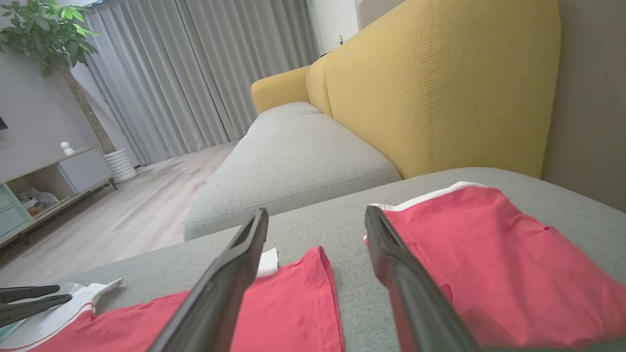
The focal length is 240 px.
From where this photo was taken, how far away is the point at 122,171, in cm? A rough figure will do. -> 279 cm from the camera.
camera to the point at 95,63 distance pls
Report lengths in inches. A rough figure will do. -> The camera is 116 in from the point at 95,63.
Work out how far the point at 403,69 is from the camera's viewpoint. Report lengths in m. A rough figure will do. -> Looks like 0.49 m.
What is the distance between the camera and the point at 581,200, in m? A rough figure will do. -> Close to 0.27 m.
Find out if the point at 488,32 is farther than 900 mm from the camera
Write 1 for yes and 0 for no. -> 0
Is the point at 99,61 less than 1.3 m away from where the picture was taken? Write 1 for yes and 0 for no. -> 0
